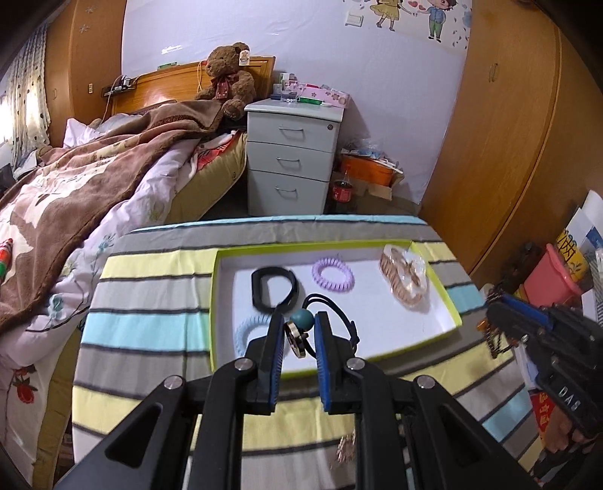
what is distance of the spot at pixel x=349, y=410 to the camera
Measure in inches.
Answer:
Looks like 2.5 in.
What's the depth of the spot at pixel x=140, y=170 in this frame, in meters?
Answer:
0.542 m or so.
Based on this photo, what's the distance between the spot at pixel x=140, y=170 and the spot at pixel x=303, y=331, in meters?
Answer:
Approximately 0.711 m.
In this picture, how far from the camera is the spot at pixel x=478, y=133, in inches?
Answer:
Around 25.3 in.
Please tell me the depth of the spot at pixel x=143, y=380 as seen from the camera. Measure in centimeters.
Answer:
Around 17.0 cm.
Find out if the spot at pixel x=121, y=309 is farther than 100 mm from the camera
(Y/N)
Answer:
Y.
